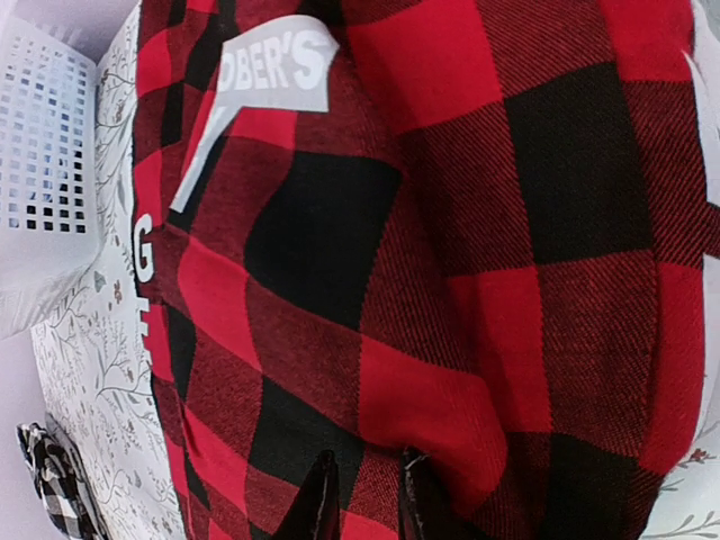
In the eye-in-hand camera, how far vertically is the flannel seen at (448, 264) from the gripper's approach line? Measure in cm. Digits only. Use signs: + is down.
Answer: -4.7
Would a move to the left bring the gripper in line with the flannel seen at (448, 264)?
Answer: Nope.
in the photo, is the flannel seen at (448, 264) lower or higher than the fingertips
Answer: Higher.
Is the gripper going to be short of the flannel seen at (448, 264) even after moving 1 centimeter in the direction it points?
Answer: Yep.
